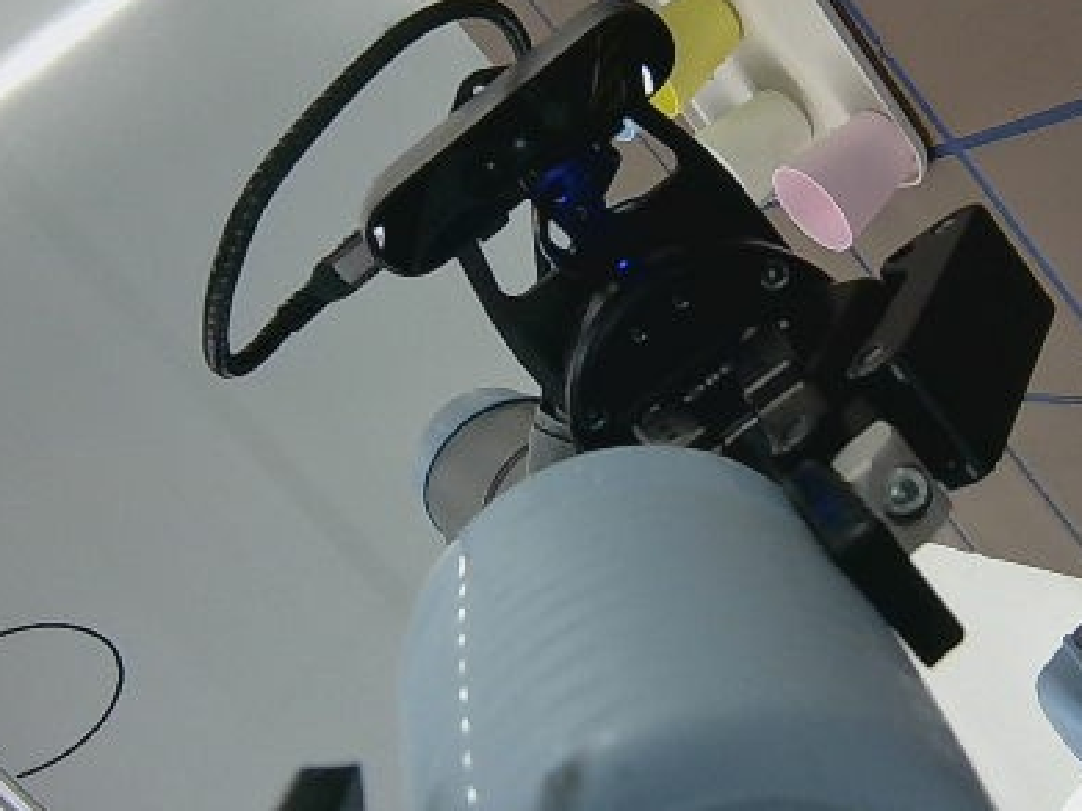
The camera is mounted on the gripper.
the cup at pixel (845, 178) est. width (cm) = 6.5
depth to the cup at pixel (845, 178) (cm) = 90.5
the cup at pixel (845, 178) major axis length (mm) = 103
